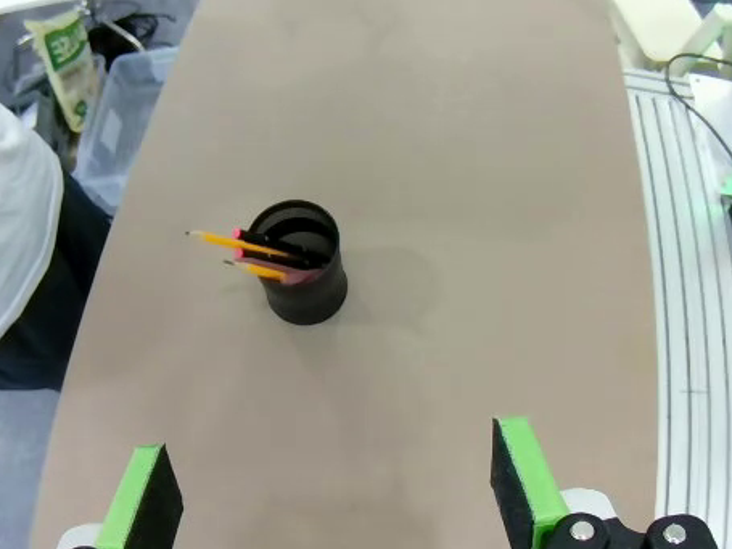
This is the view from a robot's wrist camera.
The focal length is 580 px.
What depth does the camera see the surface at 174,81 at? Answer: ~28.2 inches
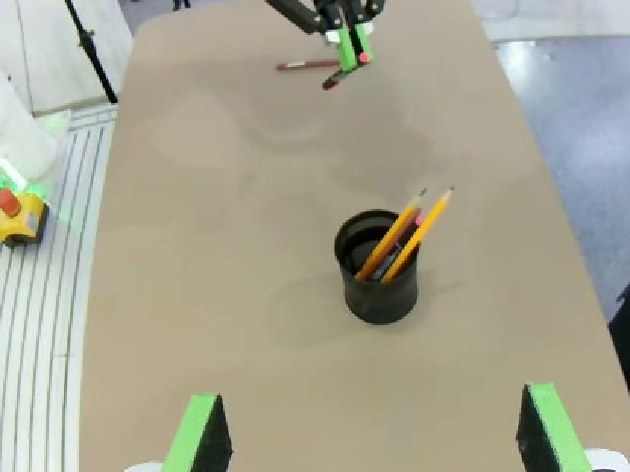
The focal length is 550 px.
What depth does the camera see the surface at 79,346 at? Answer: ~30.5 inches
